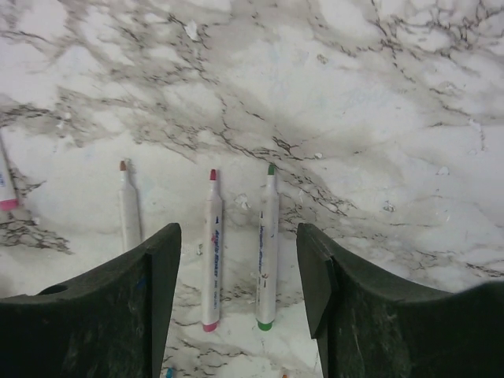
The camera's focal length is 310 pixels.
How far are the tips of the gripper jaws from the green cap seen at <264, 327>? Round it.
4 inches.
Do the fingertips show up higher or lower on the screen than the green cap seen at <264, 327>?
Higher.
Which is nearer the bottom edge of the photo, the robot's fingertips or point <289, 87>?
The robot's fingertips.
